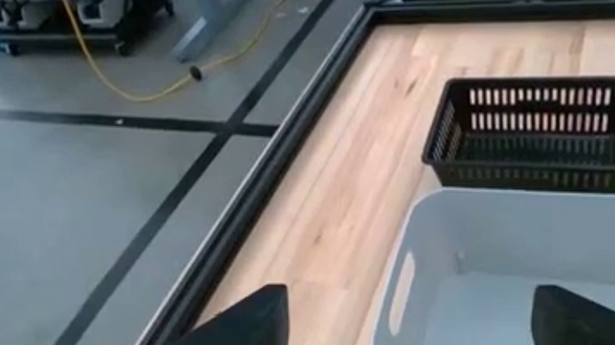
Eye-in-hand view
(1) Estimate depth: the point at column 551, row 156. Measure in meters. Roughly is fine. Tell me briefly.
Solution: 0.5 metres from the camera.
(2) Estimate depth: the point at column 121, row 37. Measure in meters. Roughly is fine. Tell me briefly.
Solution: 2.9 metres from the camera.
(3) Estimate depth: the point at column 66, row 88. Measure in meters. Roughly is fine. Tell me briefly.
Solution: 2.8 metres from the camera.
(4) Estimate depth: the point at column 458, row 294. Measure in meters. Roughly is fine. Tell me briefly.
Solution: 0.4 metres from the camera.
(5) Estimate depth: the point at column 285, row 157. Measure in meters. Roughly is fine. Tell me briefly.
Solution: 0.5 metres from the camera.
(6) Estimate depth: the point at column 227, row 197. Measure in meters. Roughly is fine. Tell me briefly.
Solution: 1.9 metres from the camera.
